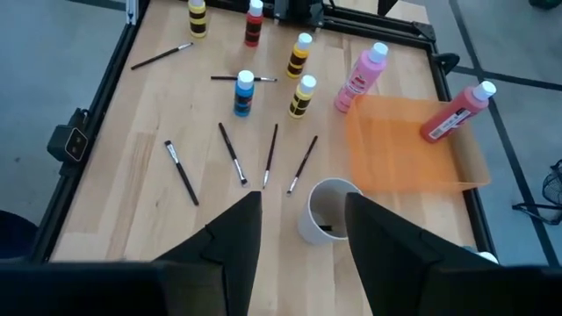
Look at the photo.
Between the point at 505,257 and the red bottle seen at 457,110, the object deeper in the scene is the point at 505,257.
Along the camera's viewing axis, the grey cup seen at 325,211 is 0.481 m out.
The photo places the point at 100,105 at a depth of 0.520 m.
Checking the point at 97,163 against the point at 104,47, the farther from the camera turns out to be the point at 104,47.
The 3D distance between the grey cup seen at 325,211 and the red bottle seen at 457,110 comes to 0.324 m.
